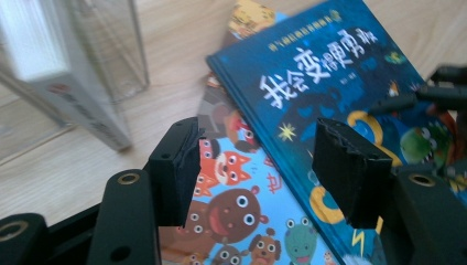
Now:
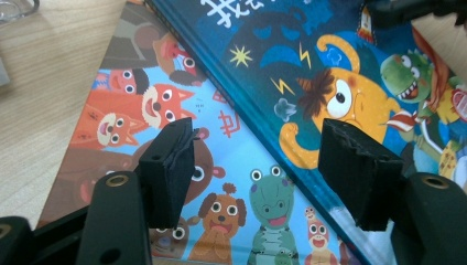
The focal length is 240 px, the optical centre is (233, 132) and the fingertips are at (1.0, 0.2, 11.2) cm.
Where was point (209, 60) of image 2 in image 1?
[263, 134]
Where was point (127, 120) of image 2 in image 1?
[205, 178]
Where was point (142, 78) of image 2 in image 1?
[216, 147]
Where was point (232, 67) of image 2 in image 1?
[280, 141]
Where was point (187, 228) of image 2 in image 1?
[241, 257]
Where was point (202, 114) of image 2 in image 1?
[255, 175]
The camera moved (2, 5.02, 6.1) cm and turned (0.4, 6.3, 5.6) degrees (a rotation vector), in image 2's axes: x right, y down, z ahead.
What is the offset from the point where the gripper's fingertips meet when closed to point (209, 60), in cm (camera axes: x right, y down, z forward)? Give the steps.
Match in image 1: (263, 134)
Lens distortion: small
With the camera's turn undone = (263, 134) rotated by (-0.4, -6.3, -5.6) degrees = (237, 134)
Disparity in y = 134 - 60 = 74 px
Pixels from centre = 134 - 132 = 2 px
Depth = (focal length * move down - pixels from centre * move ahead) / disparity = (240 * 5.02 - 2 * 6.1) / 74 = (1204.8 - 12.2) / 74 = 1192.6 / 74 = 16.1 cm
Right of the camera = (x - centre x) * depth / focal length = (209 - 233) * 16.1 / 240 = -1.6 cm
Down from the camera = (y - centre y) * depth / focal length = (60 - 132) * 16.1 / 240 = -4.8 cm
From the fingertips = (right, down, depth) - fingertips = (-1.6, -4.8, 16.1) - (1.0, 0.2, 11.2) = (-2.6, -5.0, 4.9) cm
Would the fingertips close on that exact spot? no
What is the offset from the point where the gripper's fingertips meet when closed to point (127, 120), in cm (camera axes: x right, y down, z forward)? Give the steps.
Match in image 1: (205, 178)
Lens distortion: small
With the camera's turn undone = (205, 178) rotated by (-0.4, -6.3, -5.6) degrees = (183, 184)
Disparity in y = 184 - 120 = 64 px
Pixels from centre = 184 - 132 = 52 px
Depth = (focal length * move down - pixels from centre * move ahead) / disparity = (240 * 5.02 - 52 * 6.1) / 64 = (1204.8 - 317.2) / 64 = 887.6 / 64 = 13.9 cm
Right of the camera = (x - centre x) * depth / focal length = (127 - 233) * 13.9 / 240 = -6.1 cm
Down from the camera = (y - centre y) * depth / focal length = (120 - 132) * 13.9 / 240 = -0.7 cm
From the fingertips = (right, down, depth) - fingertips = (-6.1, -0.7, 13.9) - (1.0, 0.2, 11.2) = (-7.1, -0.9, 2.7) cm
Would the fingertips close on that exact spot? no
